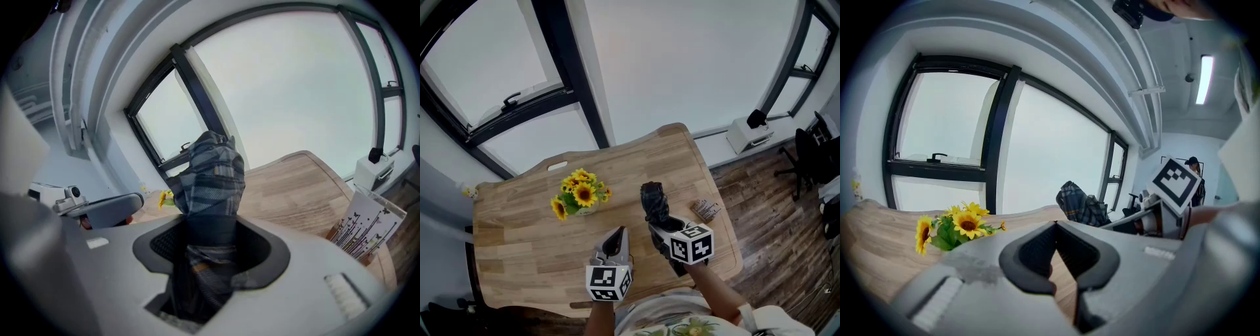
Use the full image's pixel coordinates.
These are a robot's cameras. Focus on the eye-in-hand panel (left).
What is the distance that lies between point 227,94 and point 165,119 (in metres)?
0.640

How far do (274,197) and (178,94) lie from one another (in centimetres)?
98.8

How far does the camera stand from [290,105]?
0.514 metres

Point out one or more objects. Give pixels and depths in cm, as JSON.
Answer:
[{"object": "wooden table", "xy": [296, 191], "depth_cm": 25.3}, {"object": "umbrella", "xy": [213, 177], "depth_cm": 9.0}]

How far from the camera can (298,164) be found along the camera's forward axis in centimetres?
34.0

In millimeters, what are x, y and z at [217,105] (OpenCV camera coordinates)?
(49, -466, 684)

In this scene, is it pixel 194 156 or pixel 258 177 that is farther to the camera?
pixel 258 177

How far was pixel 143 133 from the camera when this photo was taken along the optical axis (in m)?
1.015

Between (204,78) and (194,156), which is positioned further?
(204,78)

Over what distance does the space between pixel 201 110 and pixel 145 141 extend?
80.2 cm

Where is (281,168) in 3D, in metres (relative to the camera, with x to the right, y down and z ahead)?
(0.309, 0.008, 0.384)

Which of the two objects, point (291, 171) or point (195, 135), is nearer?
point (291, 171)

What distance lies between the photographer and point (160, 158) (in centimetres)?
115.1

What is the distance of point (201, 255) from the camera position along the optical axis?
7.2 centimetres

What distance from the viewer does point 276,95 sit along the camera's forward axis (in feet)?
1.709

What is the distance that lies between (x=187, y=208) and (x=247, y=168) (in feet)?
2.756

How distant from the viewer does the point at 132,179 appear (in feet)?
3.296

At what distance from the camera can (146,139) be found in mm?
1034
